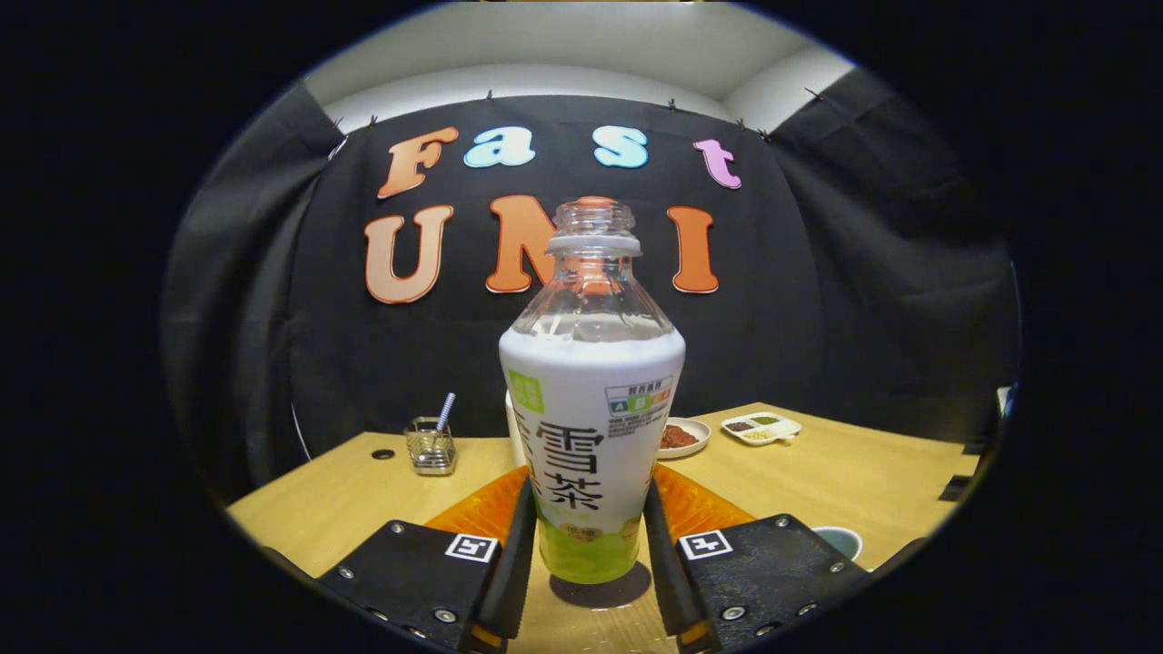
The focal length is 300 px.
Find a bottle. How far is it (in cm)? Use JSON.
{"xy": [591, 343], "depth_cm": 7.7}
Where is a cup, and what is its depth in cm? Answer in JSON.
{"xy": [430, 441], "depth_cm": 42.8}
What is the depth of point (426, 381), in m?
0.682
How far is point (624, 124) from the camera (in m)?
0.839
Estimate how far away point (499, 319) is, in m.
0.715
